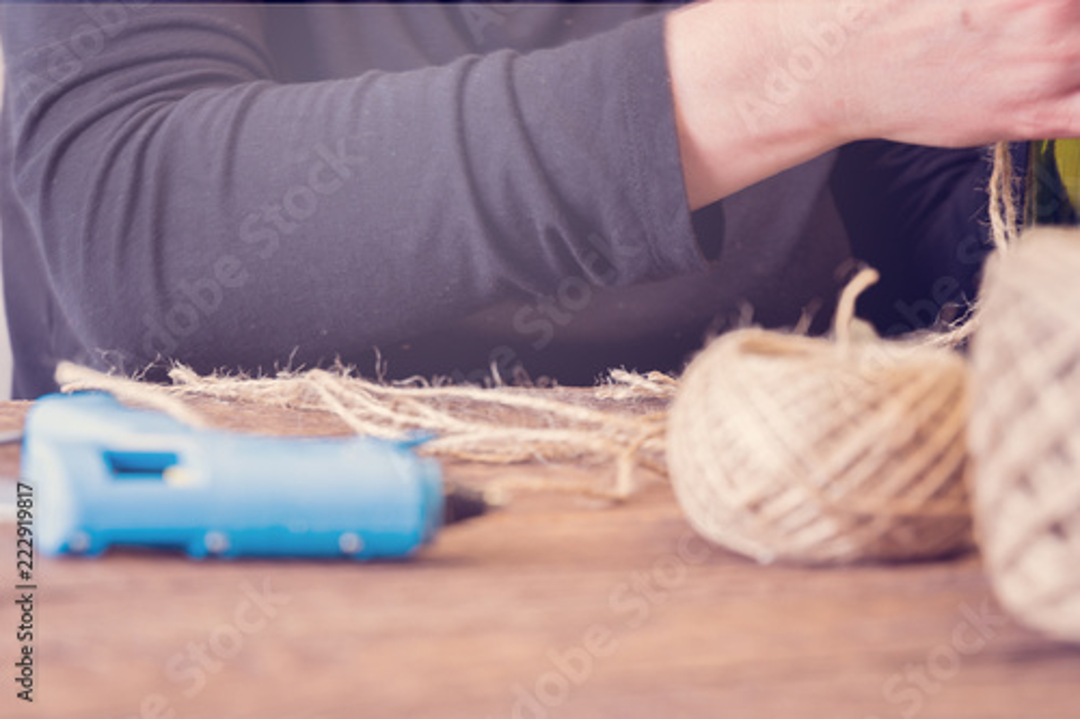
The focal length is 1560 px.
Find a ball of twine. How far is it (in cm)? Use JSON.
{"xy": [824, 445], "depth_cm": 50.4}
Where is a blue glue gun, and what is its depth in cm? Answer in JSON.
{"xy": [225, 489], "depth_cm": 51.1}
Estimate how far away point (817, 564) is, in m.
0.530
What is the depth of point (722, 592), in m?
0.514
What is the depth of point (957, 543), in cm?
53.4
